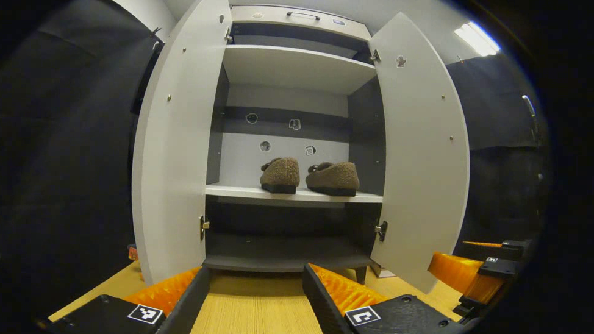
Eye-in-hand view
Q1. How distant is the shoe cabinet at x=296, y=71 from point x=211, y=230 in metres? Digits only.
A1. 0.717

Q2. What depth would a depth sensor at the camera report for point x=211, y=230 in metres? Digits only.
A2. 0.627

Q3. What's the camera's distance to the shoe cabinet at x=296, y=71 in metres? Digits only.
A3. 0.605

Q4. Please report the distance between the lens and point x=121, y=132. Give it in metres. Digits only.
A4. 0.671

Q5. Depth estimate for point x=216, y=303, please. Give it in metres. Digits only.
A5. 0.344

